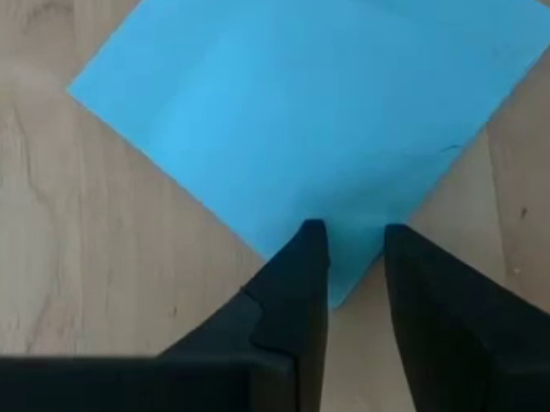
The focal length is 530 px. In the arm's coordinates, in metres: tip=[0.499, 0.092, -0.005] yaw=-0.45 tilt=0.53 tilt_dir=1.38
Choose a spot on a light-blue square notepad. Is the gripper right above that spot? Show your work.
Light-blue square notepad: pixel (323, 49)
Where the gripper would land: (358, 250)
Error right in the image ~ -0.006 m
Error up in the image ~ 0.039 m
Image right, in the arm's axes = (cos(yaw), sin(yaw)) = (cos(-0.45), sin(-0.45)) = (0.900, -0.435)
Image up, in the arm's axes = (-sin(yaw), cos(yaw)) = (0.435, 0.900)
Move = error right * image right + error up * image up = -0.006 * (0.900, -0.435) + 0.039 * (0.435, 0.900) = (0.012, 0.038) m
Goal = tip + move = (0.499, 0.092) + (0.012, 0.038) = (0.511, 0.130) m
Distance to move = sqrt(0.012**2 + 0.038**2) = 0.040 m
Lined up (within 0.02 m)? 0.040 >= 0.02, so no
